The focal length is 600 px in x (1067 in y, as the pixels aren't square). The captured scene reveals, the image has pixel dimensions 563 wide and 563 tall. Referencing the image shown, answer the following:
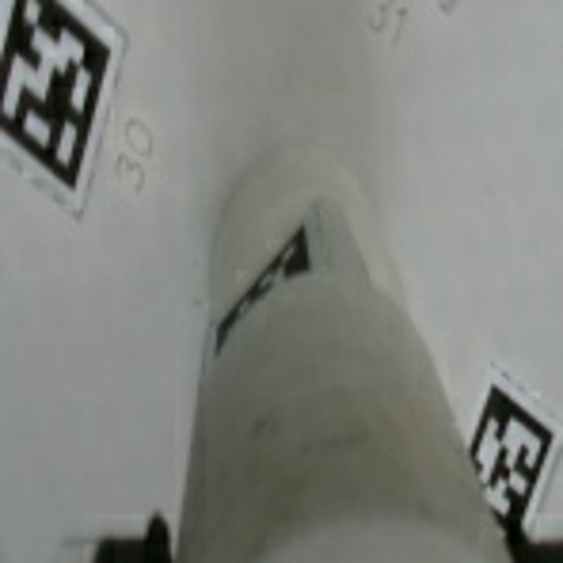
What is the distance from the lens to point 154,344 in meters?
0.146

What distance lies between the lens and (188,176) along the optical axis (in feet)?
0.459

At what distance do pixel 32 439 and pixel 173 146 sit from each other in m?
0.053

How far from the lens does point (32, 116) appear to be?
0.442 feet

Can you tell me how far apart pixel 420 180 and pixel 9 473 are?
107mm

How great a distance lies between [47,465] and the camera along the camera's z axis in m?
0.149

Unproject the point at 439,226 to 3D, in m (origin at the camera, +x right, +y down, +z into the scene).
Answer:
(0.039, -0.008, 0.147)

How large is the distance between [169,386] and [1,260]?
4.1 centimetres

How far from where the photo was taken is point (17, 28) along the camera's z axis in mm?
131

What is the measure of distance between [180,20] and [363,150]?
4.5 cm

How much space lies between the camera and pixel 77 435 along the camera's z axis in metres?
0.149

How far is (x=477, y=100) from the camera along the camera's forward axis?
0.466ft

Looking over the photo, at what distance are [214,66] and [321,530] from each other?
0.088 m

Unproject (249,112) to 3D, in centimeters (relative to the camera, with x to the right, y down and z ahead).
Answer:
(-0.7, -2.2, 13.8)

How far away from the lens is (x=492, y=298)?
5.96 inches

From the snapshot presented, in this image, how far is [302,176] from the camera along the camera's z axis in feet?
0.441

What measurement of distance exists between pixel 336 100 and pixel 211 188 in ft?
0.103

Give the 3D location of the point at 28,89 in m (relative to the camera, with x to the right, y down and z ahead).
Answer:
(-0.055, -0.024, 0.134)
